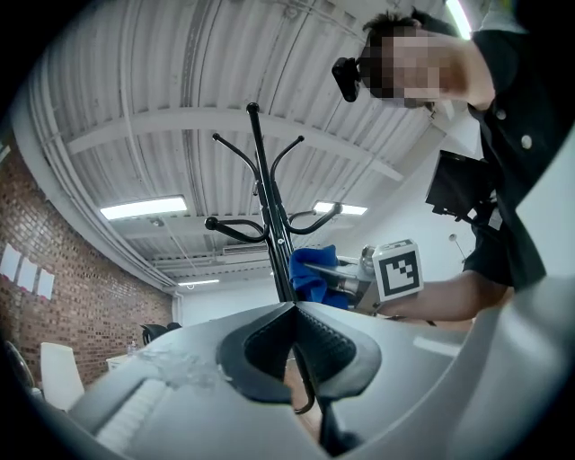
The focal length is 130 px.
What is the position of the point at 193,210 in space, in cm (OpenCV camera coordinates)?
(-171.6, -41.9, 201.2)

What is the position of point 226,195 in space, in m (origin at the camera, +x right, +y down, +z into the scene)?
(-1.073, -0.642, 2.021)

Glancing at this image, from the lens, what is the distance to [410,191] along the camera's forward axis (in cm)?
213.2

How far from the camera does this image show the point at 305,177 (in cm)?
219.4

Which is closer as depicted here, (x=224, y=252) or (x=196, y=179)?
(x=196, y=179)

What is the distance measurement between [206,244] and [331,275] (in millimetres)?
3413

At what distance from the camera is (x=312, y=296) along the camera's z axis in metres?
0.188

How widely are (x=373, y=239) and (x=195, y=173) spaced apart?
348.2 centimetres

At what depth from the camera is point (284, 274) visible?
0.217 metres

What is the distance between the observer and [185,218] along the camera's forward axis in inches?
79.79

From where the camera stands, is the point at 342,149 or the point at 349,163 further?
the point at 349,163

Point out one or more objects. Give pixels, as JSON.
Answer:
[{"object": "white ribbed ceiling", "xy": [135, 90]}, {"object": "long fluorescent strip light", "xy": [144, 208]}]

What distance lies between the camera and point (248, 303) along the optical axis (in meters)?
3.956

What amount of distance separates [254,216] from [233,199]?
0.579m

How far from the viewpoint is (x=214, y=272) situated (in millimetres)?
4019

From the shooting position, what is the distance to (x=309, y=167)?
2036 mm

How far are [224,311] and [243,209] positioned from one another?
11.155 feet

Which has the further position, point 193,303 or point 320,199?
point 193,303
